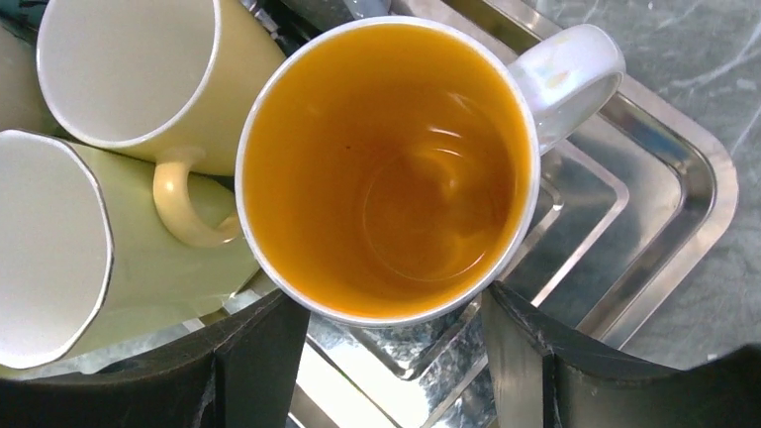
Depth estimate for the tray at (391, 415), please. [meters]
0.235 meters

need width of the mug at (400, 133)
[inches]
3.2 inches

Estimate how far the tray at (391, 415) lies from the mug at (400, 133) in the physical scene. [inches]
6.0 inches

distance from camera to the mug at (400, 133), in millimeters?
176 millimeters

